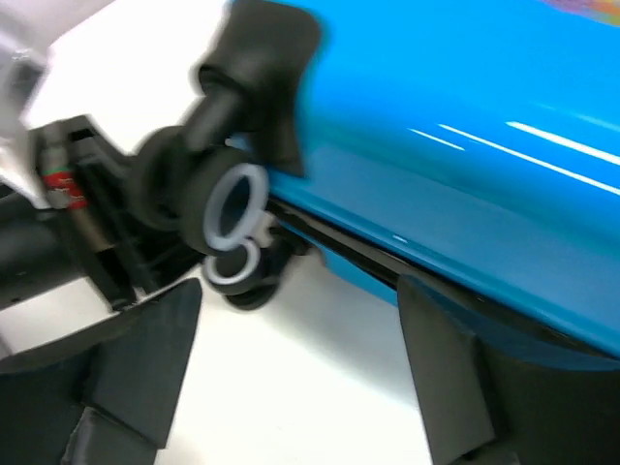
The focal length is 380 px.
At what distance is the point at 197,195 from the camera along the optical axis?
0.158 meters

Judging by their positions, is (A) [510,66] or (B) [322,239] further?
(B) [322,239]

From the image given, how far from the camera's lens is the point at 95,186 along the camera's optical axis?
17.9cm

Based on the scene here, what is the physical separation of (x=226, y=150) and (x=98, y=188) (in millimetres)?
68

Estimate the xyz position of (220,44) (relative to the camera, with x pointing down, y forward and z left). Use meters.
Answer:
(-0.084, 0.167, 0.040)

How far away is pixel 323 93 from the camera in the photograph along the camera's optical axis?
0.153 m

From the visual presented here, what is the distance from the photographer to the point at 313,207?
0.192 metres

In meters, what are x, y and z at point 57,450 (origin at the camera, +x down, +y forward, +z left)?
(0.039, 0.069, 0.046)

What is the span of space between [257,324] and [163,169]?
7.94 inches

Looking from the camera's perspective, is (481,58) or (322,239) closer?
(481,58)

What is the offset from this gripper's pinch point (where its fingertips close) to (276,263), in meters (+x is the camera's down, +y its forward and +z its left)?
(0.001, 0.125, 0.020)

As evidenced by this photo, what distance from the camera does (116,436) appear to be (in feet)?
0.286

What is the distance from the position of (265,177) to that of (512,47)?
0.383 ft

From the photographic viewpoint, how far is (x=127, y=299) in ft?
0.708

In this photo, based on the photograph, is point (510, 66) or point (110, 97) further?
point (110, 97)

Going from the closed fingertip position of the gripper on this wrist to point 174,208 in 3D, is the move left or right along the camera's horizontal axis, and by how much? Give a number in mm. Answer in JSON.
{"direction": "left", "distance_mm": 57}

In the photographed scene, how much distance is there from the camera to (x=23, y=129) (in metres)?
0.156

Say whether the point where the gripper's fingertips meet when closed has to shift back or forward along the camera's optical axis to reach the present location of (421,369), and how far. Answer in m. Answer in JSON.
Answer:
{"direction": "back", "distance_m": 0.028}

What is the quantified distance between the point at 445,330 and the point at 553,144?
78 mm

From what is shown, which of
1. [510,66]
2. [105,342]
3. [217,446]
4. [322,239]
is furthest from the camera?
[217,446]

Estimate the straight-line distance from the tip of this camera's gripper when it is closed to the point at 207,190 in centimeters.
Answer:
5.4

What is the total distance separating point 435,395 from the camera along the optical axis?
0.356 feet

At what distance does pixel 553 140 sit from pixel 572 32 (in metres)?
0.057

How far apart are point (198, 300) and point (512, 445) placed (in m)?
0.114

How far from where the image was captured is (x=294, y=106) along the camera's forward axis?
0.528ft

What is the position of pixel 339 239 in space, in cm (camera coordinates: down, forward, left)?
(0.2, 20.2, -1.4)

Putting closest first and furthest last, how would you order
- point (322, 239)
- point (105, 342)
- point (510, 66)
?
point (105, 342) < point (510, 66) < point (322, 239)
